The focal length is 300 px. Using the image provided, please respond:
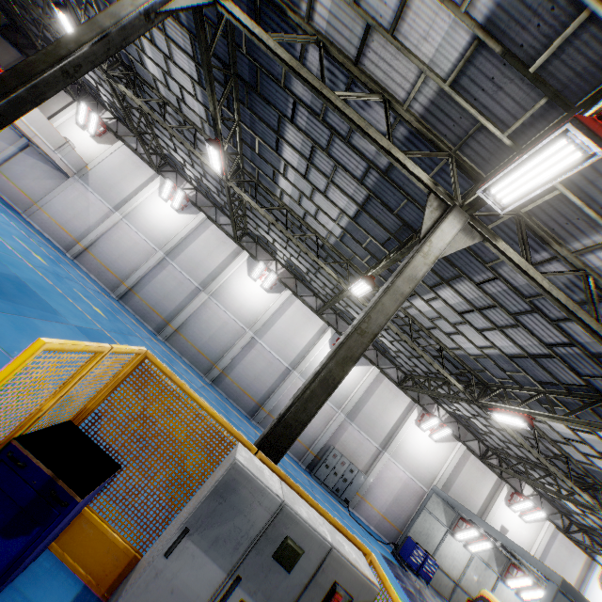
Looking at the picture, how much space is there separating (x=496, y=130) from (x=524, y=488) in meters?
25.3

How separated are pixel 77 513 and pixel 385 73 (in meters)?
8.67

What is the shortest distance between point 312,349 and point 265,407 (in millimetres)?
4802

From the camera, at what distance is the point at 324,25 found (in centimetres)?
641

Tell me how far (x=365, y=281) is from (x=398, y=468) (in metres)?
15.4

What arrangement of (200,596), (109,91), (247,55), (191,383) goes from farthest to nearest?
1. (109,91)
2. (191,383)
3. (247,55)
4. (200,596)

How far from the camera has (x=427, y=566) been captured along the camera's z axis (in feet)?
53.9

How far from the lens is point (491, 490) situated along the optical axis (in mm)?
20562

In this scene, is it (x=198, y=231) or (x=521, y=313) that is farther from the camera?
(x=198, y=231)

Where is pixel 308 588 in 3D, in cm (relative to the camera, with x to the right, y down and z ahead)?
(8, 294, 308)

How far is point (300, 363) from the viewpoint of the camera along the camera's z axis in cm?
2003

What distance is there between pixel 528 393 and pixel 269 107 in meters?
14.3

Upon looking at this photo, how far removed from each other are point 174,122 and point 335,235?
34.8 feet

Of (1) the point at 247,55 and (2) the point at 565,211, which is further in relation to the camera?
(1) the point at 247,55

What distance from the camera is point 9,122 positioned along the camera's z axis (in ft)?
18.0

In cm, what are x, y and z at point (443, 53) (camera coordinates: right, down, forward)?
(253, -440, 534)

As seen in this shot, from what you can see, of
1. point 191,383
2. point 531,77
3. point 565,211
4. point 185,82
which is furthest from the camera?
point 191,383

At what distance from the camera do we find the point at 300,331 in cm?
2067

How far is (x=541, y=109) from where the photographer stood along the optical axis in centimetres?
501

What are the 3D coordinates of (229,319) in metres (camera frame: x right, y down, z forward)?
(-4.75, 1.23, 20.12)

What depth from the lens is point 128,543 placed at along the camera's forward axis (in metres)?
3.56

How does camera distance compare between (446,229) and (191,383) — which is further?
(191,383)

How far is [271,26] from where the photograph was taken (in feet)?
24.0
